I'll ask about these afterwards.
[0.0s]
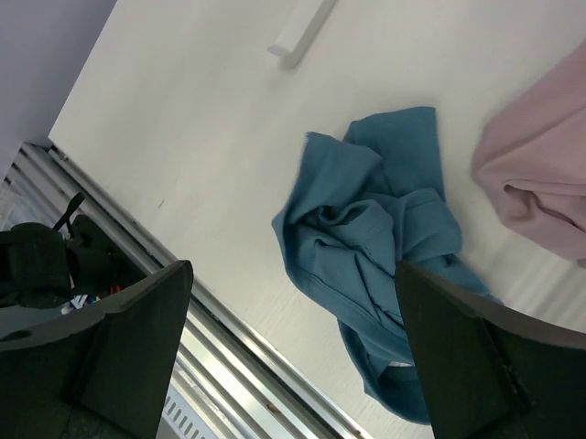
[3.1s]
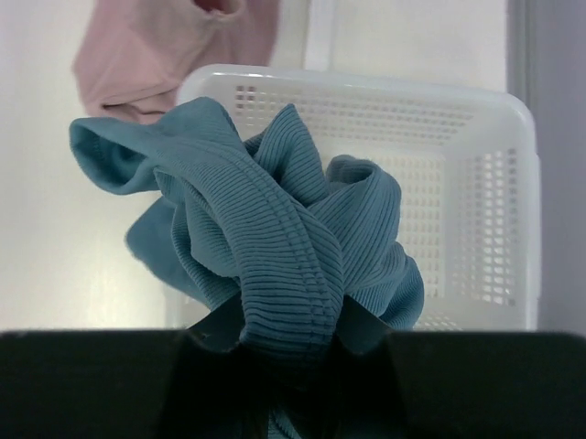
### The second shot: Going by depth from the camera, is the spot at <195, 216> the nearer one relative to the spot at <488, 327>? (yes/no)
yes

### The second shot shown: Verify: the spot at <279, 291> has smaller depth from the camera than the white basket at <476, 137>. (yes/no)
yes

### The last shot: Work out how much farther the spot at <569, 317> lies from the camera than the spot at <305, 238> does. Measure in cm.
From the camera, the spot at <569, 317> is more distant than the spot at <305, 238> by 37.0 cm.

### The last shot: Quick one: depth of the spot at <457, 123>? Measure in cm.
The depth of the spot at <457, 123> is 38.6 cm.

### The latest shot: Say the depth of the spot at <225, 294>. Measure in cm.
The depth of the spot at <225, 294> is 14.2 cm.

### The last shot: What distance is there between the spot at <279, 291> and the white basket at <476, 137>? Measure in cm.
The spot at <279, 291> and the white basket at <476, 137> are 38.8 cm apart.

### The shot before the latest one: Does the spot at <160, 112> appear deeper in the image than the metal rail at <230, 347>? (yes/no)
yes

